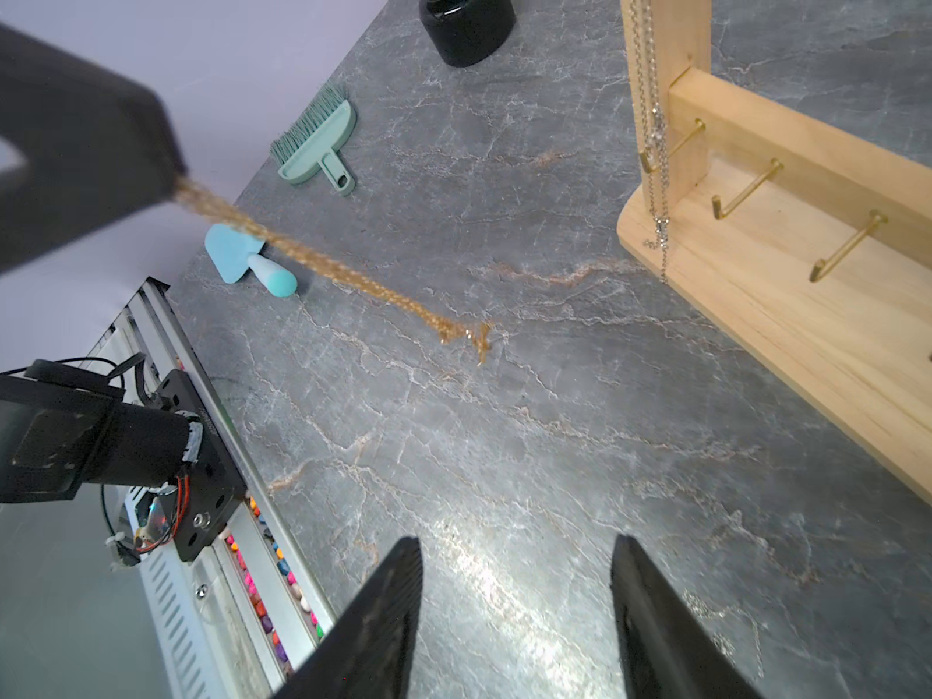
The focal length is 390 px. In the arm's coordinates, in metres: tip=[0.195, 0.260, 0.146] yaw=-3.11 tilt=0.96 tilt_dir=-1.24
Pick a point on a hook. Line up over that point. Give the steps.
Hook: at (775, 163)
Spot straight below the gripper: (614, 550)
Offset right in the picture ~ 0.092 m
Offset up in the picture ~ 0.133 m
Picture right, in the arm's axes = (cos(yaw), sin(yaw)) = (cos(-3.11), sin(-3.11)) = (-1.000, -0.032)
Picture up, in the arm's axes = (-sin(yaw), cos(yaw)) = (0.032, -1.000)
Move = offset right * picture right + offset up * picture up = 0.092 * (-1.000, -0.032) + 0.133 * (0.032, -1.000) = (-0.088, -0.136) m
New position = tip + move = (0.195, 0.260) + (-0.088, -0.136) = (0.107, 0.124) m
Length of the move = sqrt((-0.088)**2 + (-0.136)**2) = 0.162 m
Lined up already (within 0.02 m)? 0.162 >= 0.02, so no
